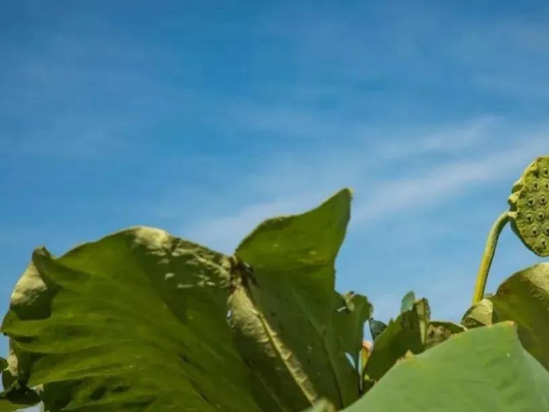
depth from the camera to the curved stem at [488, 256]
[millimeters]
1303 mm
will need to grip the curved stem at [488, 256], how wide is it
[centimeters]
1.0 cm
